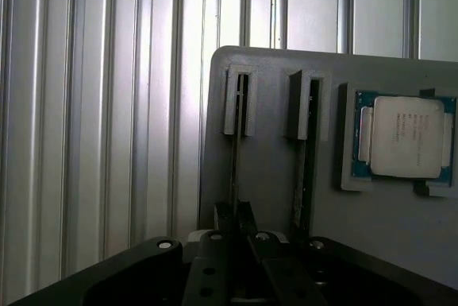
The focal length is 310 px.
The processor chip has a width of 39 millimetres.
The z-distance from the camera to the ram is 163 millimetres.
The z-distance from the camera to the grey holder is 176 millimetres.
